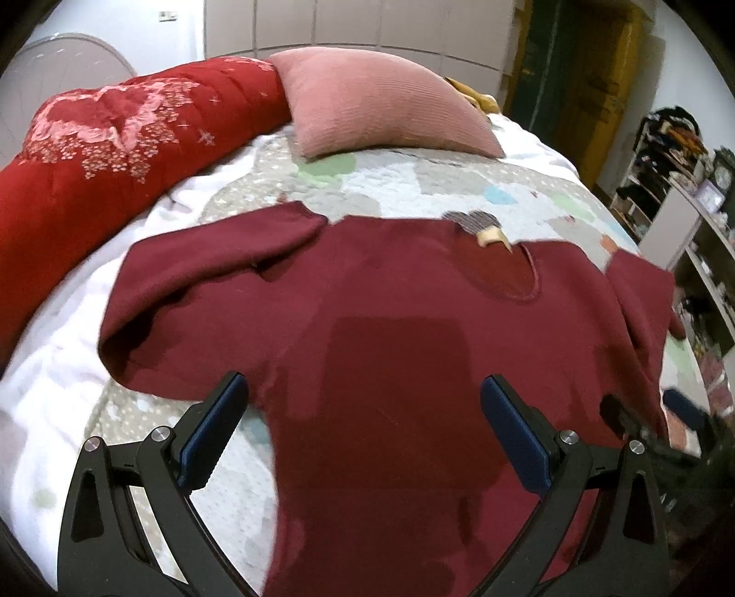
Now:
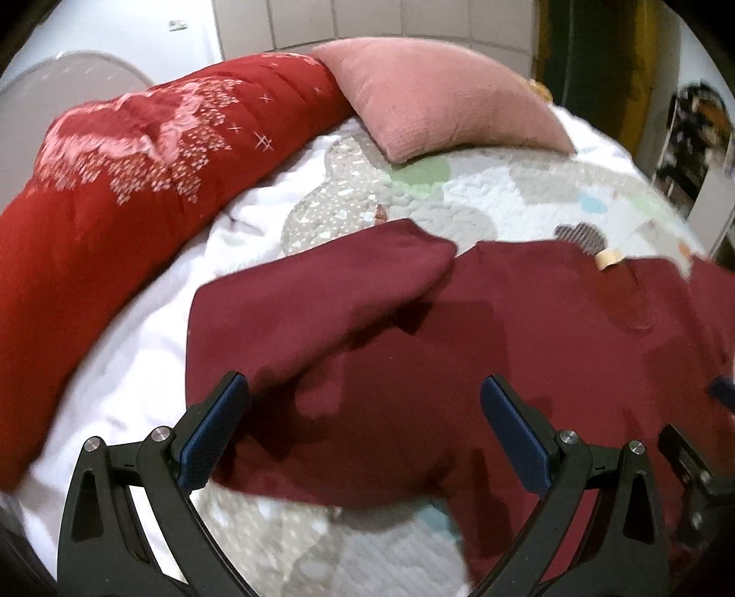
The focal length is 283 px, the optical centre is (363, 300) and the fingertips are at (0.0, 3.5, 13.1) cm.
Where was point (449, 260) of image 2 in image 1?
[314, 229]
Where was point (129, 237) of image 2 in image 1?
[90, 206]
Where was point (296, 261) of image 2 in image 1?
[204, 228]
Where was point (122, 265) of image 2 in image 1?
[82, 228]
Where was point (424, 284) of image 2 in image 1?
[287, 245]
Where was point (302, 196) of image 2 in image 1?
[226, 183]
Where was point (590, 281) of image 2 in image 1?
[467, 255]
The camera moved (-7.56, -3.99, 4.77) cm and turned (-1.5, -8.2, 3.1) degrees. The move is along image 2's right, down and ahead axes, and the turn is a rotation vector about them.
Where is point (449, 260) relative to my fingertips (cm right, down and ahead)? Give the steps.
In image 1: (314, 229)
Lens distortion: small
Without the rotation = (314, 229) rotated by (1.5, 8.2, -3.1) degrees = (351, 224)
Shift in x = 351 - 449 = -98 px
Pixels from centre = 351 - 363 = -12 px
Depth = (focal length * move right - pixels from centre * move ahead) / shift = (283 * (-7.56) - (-12) * 4.77) / (-98) = (-2139.48 - (-57.24)) / (-98) = -2082.24 / (-98) = 21.2 cm
Right of the camera ~ 6.7 cm
Down from the camera ~ -3.1 cm
Offset = (right, down, depth) - fingertips = (6.7, -3.1, 21.2) - (0.0, 3.5, 13.1) = (6.7, -6.6, 8.1) cm
Between the fingers? no
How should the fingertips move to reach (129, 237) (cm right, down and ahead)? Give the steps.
In image 1: (90, 206)
Lens distortion: too large to triangulate
Depth by eye ~ 18.8 cm
Right of the camera ~ -21.3 cm
Down from the camera ~ -5.7 cm
Offset = (right, down, depth) - fingertips = (-21.3, -5.7, 18.8) - (0.0, 3.5, 13.1) = (-21.3, -9.2, 5.7) cm
Between the fingers? no
